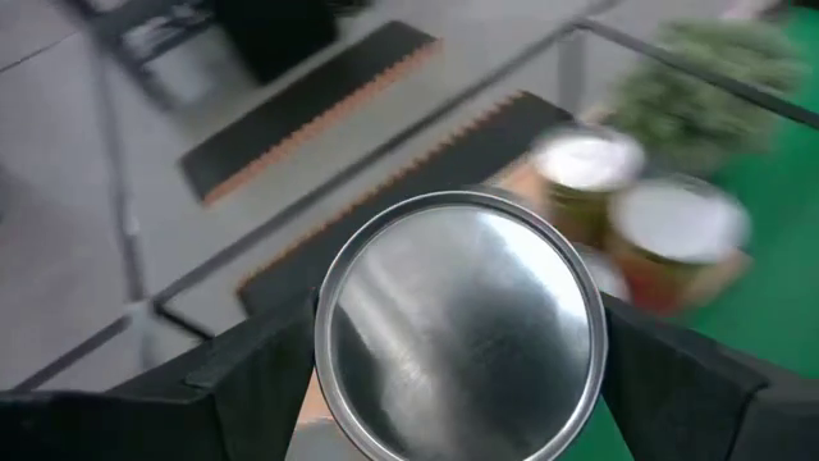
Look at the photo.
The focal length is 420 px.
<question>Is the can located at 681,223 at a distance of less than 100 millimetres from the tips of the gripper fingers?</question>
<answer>No.</answer>
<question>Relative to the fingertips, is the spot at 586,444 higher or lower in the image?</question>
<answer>Lower.</answer>
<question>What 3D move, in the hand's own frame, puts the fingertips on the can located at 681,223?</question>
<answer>158 millimetres right / 26 millimetres down / 149 millimetres forward.</answer>
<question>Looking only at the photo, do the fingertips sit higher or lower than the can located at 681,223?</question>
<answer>Lower.</answer>
